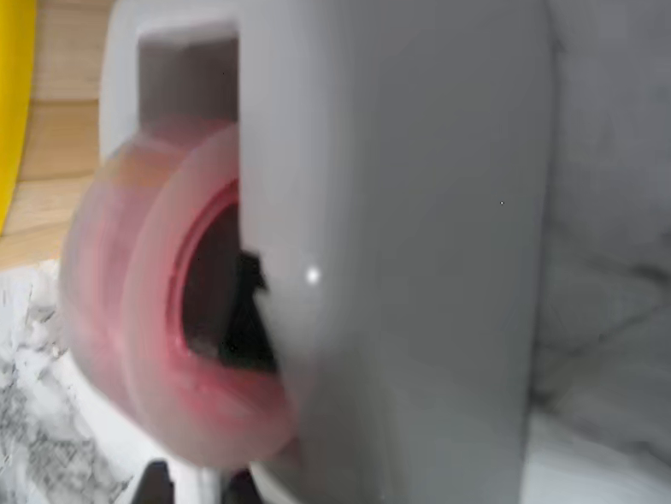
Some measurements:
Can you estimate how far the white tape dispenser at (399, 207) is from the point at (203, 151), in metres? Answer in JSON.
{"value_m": 0.023}
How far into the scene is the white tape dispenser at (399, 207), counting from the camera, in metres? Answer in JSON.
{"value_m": 0.069}
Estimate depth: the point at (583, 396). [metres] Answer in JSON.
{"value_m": 0.098}
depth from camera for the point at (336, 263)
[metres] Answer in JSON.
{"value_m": 0.065}
